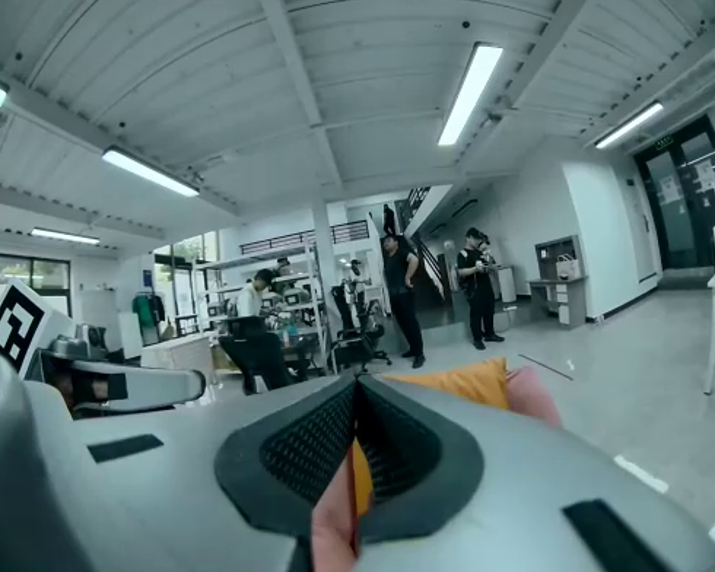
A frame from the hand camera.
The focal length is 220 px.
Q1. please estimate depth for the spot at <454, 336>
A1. about 335.1cm

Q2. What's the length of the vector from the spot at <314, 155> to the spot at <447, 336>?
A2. about 327.7cm

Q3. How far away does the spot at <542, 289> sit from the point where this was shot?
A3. about 311.0cm

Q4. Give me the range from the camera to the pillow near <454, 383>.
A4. about 46.2cm

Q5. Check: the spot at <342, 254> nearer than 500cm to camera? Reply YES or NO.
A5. NO

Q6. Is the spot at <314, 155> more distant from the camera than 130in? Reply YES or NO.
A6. NO

